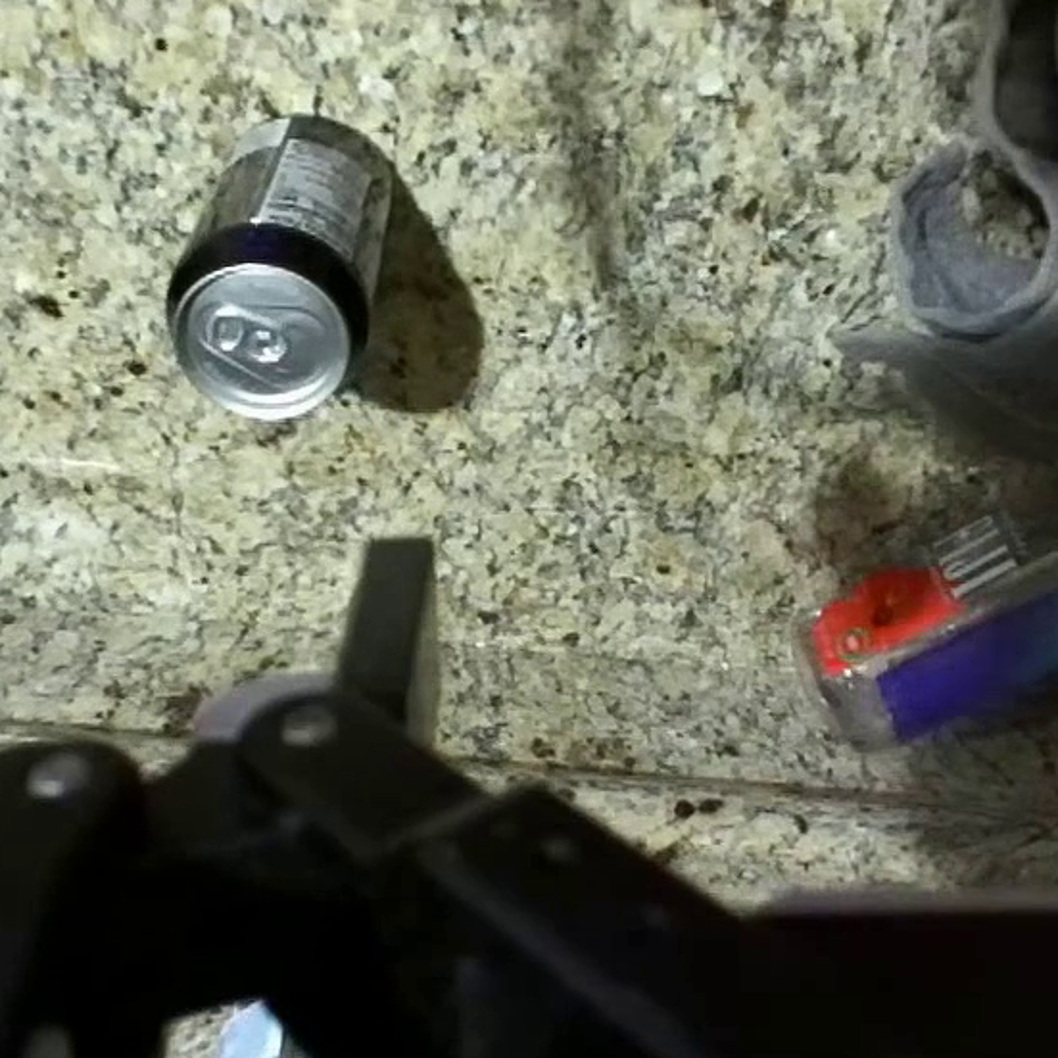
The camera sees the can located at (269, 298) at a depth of 42.8cm.
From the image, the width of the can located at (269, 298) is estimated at 5.8cm.
